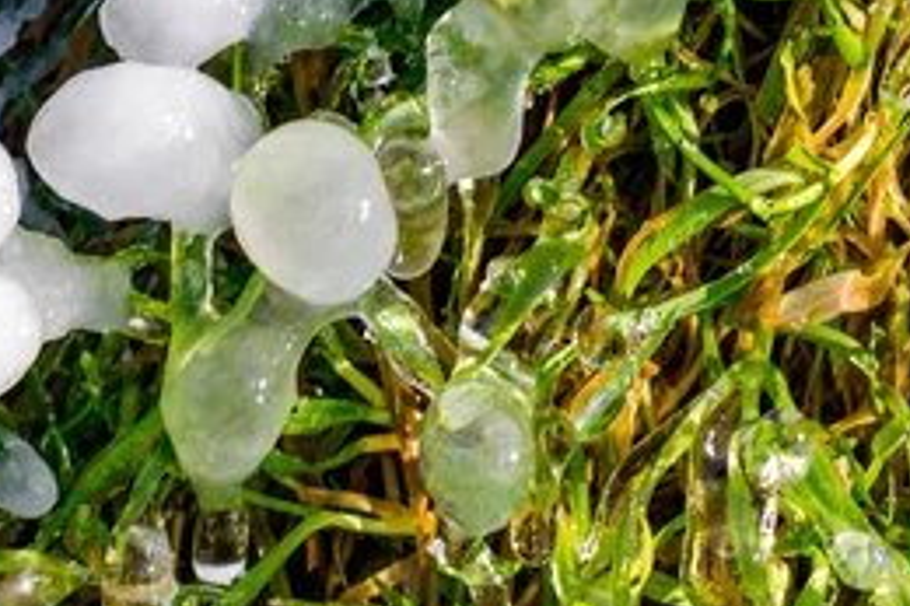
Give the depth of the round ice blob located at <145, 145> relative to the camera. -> around 15.8 inches
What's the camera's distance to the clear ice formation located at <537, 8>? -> around 16.2 inches
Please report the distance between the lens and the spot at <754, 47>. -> around 17.9 inches
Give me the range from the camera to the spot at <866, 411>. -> around 17.6 inches
